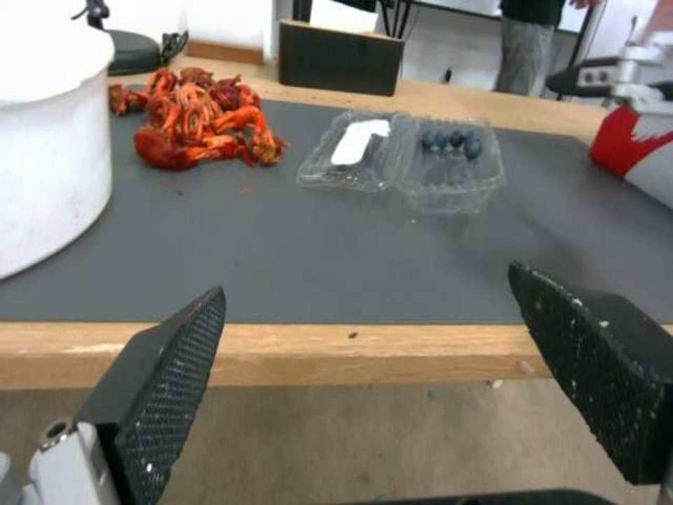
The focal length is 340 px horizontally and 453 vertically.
- the spot at (521, 395) depth (cm): 125
- lens-to-spot at (135, 72) distance (cm): 54
- nearest to cam (the spot at (392, 418)|the spot at (514, 318)): spot at (514, 318)
- less depth (the spot at (570, 421) vs the spot at (648, 83)): spot at (648, 83)
- viewer distance to the spot at (59, 214) (cm): 23
- the spot at (521, 395) distance from the spot at (135, 72) (cm): 136
